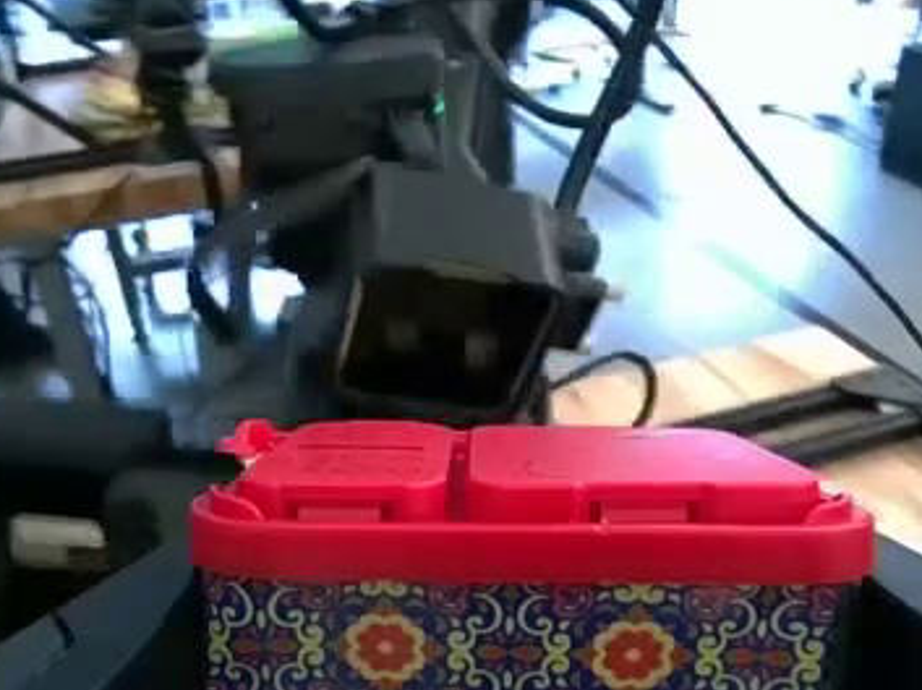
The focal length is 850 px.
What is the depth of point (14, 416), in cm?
18.4
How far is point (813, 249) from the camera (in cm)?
296.0
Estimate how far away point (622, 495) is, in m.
0.08
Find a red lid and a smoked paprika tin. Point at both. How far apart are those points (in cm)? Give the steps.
Red lid: at (372, 500), depth ≈ 8.1 cm
Smoked paprika tin: at (528, 605), depth ≈ 7.5 cm
Offset across the image ≈ 1.7 cm
Depth offset = 8.1 - 7.5 = 0.6 cm
Distance = √(offset across the image² + depth offset²) = √(1.7² + 0.6²) = 1.8 cm
